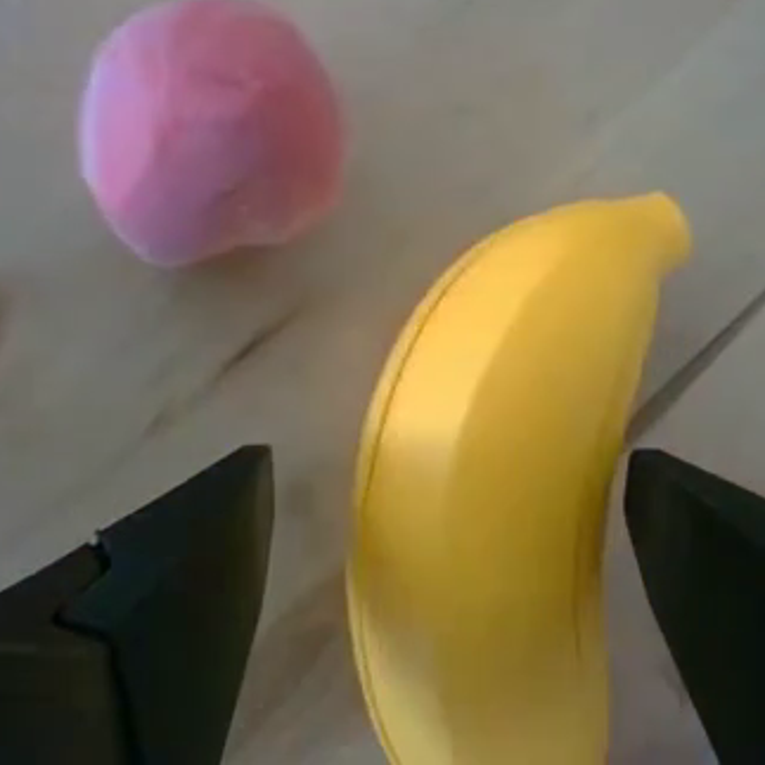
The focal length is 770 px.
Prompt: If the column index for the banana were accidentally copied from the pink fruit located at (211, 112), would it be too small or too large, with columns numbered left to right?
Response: Too small.

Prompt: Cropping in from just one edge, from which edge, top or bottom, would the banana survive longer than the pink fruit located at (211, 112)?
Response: Top.

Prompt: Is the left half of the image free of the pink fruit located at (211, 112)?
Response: No.

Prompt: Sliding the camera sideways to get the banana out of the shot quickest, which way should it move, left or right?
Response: Left.

